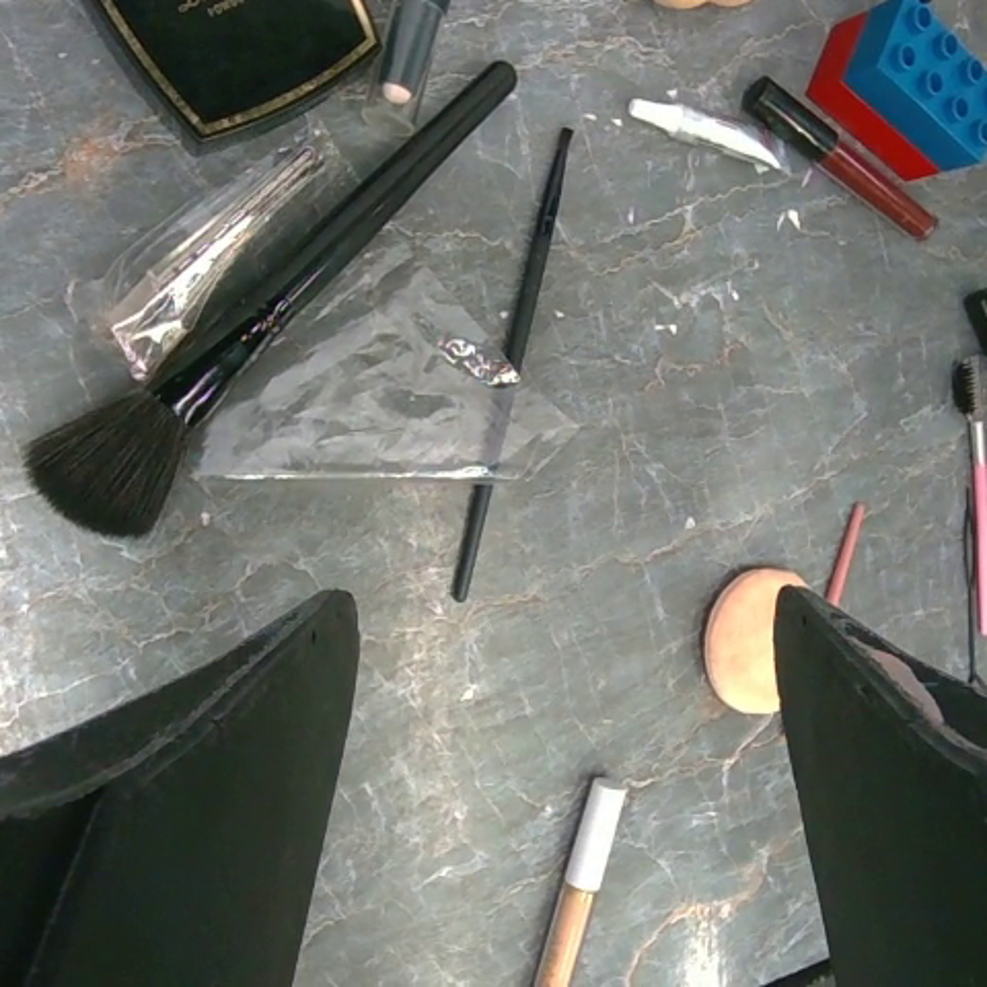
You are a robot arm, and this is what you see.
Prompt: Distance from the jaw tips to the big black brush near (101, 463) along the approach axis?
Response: 76 millimetres

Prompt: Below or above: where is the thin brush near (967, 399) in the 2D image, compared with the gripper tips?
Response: above

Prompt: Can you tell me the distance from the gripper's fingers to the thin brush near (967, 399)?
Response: 319 millimetres

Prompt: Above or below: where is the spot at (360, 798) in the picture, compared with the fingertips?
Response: below

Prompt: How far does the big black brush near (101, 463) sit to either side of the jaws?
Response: left: 123 millimetres

